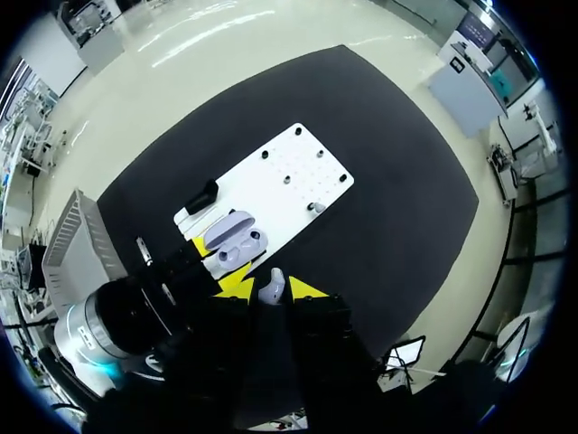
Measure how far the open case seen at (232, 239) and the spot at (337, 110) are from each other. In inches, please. 14.1
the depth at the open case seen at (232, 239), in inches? 6.4
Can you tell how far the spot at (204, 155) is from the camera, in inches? 13.1
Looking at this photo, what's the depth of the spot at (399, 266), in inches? 12.0
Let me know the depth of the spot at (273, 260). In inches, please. 11.8
